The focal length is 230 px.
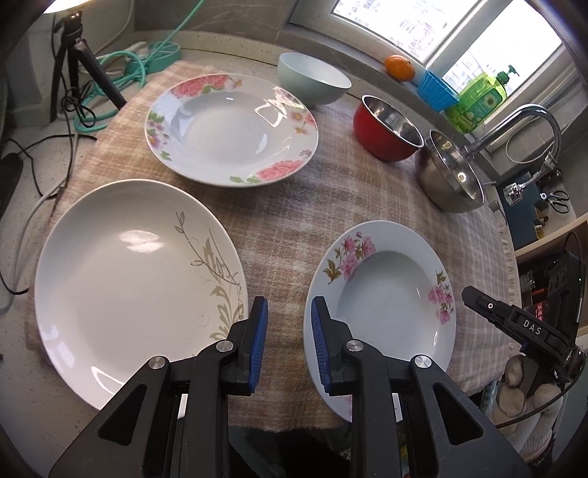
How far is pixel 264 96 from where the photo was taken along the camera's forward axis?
0.232m

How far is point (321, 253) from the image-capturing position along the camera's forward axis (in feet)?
0.691

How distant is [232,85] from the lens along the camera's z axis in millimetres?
220

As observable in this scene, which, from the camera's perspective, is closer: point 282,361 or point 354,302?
point 282,361

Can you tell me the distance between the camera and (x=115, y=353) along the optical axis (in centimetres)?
12.1

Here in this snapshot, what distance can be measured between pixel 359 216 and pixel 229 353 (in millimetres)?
210

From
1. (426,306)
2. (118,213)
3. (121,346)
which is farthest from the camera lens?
(426,306)

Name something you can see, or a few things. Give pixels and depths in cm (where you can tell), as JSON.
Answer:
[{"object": "tap", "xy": [527, 108]}, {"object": "plaid cloth", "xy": [294, 206], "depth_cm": 21.9}, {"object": "red bowl", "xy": [386, 128], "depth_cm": 23.4}, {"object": "green soap bottle", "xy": [481, 99]}, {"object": "floral plate", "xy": [232, 128], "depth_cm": 22.5}, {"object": "steel bowl", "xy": [452, 176], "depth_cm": 23.4}]

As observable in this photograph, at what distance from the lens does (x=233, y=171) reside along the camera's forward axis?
190mm

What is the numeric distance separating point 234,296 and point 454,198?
1.000 feet

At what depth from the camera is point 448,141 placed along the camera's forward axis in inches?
11.54

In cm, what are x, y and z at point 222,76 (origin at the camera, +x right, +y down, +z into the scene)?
(-8.3, -20.5, 21.2)

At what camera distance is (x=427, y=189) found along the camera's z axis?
0.942ft

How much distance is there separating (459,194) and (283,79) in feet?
0.932

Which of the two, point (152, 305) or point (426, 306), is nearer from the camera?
point (152, 305)

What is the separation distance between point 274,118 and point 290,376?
265 millimetres

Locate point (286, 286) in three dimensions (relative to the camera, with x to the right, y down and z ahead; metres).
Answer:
(-0.003, 0.036, 0.188)

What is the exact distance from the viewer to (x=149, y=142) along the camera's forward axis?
150 mm
